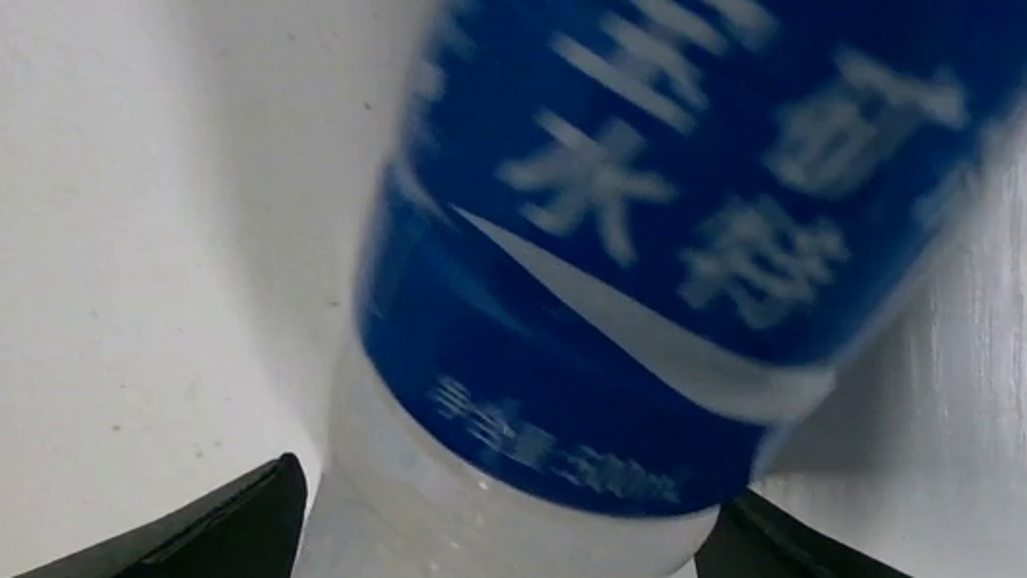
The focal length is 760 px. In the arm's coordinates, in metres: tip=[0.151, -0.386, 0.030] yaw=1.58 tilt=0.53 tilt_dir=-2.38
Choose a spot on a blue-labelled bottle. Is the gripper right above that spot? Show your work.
Blue-labelled bottle: pixel (690, 140)
Spot straight below the gripper: (496, 483)
Error right in the image ≈ 0.031 m
Error up in the image ≈ 0.069 m
Image right, in the arm's axes = (cos(yaw), sin(yaw)) = (cos(1.58), sin(1.58)) = (-0.009, 1.000)
Image up, in the arm's axes = (-sin(yaw), cos(yaw)) = (-1.000, -0.009)
Move = error right * image right + error up * image up = 0.031 * (-0.009, 1.000) + 0.069 * (-1.000, -0.009) = (-0.069, 0.030) m
Goal = tip + move = (0.151, -0.386) + (-0.069, 0.030) = (0.082, -0.356) m
Length of the move = sqrt((-0.069)^2 + 0.030^2) = 0.075 m
Lined up (within 0.02 m)? 0.075 >= 0.02, so no
